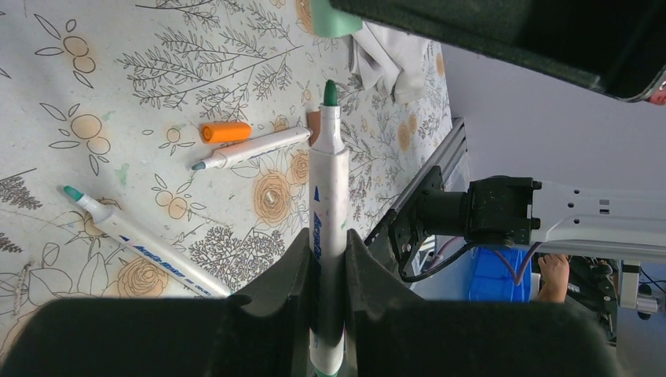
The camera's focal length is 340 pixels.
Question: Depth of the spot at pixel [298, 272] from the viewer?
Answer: 93 mm

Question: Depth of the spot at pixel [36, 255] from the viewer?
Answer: 143 mm

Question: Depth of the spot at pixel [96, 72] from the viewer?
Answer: 162 mm

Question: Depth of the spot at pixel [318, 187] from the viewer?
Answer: 101 mm

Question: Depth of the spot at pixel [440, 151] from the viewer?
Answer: 589 mm

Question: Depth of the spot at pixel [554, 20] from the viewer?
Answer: 88 mm

